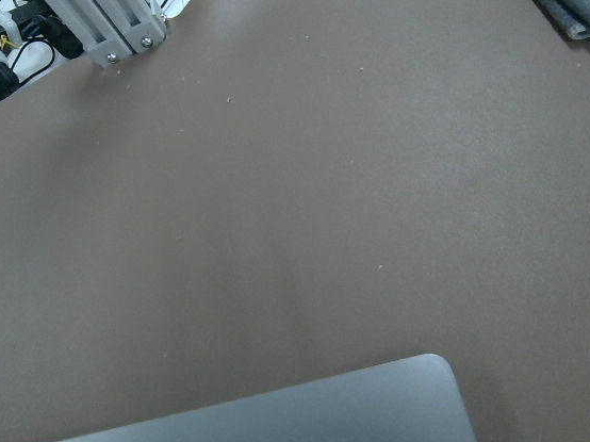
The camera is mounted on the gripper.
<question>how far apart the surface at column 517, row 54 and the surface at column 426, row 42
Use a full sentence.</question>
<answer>The real-world distance between the surface at column 517, row 54 and the surface at column 426, row 42 is approximately 5.7 centimeters.</answer>
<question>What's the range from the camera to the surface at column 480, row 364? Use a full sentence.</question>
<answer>The camera is separated from the surface at column 480, row 364 by 23.3 centimeters.</answer>
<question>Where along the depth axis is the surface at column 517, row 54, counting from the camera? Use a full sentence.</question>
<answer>From the lens, the surface at column 517, row 54 is about 30.5 centimeters away.</answer>
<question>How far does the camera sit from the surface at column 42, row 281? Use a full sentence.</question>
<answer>The surface at column 42, row 281 appears at a camera distance of 34.2 centimeters.</answer>
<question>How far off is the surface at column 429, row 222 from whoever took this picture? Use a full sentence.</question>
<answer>From the lens, the surface at column 429, row 222 is about 27.4 centimeters away.</answer>
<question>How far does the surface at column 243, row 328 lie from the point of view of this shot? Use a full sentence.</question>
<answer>The image puts the surface at column 243, row 328 at a depth of 27.9 centimeters.</answer>
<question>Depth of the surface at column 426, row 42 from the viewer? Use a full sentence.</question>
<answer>The image puts the surface at column 426, row 42 at a depth of 33.2 centimeters.</answer>
